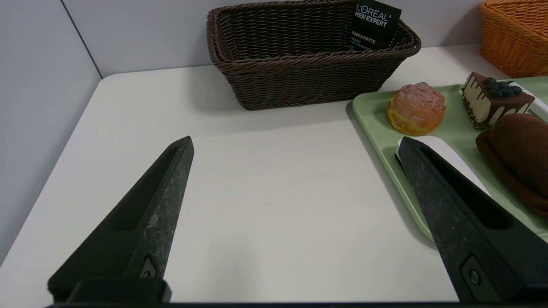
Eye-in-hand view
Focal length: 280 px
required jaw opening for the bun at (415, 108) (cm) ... 7
